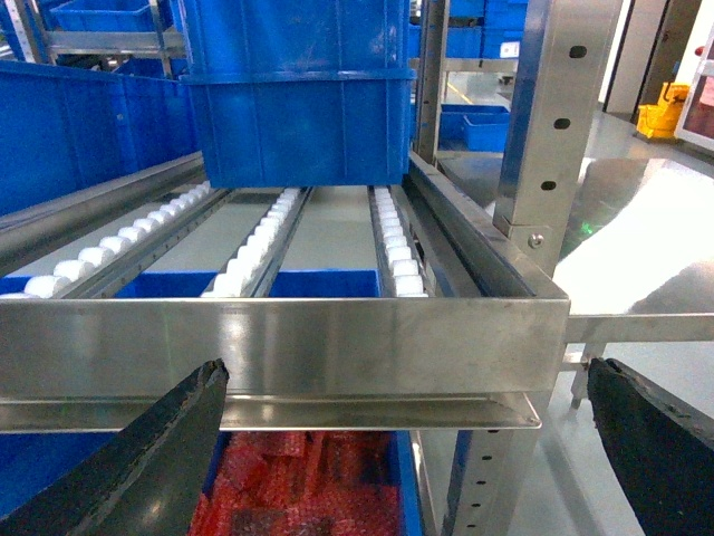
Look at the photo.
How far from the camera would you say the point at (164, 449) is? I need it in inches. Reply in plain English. The estimated depth of the point at (164, 449) from the camera is 2.9 in.
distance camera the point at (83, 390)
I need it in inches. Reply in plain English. Looking through the camera, the point at (83, 390) is about 11.0 in away.
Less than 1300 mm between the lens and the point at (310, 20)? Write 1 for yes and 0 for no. 1
